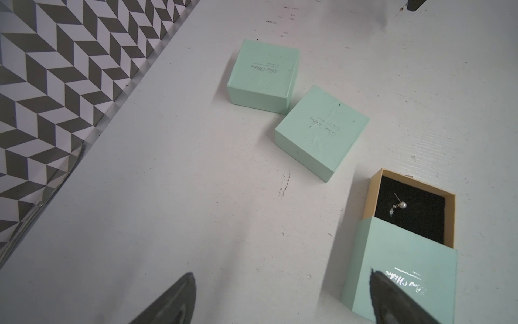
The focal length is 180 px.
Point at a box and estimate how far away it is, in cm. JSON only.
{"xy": [263, 76], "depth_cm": 25.2}
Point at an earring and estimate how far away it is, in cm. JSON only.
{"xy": [402, 205], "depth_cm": 21.0}
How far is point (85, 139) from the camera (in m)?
0.278
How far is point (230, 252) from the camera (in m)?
0.213
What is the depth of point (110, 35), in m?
0.277
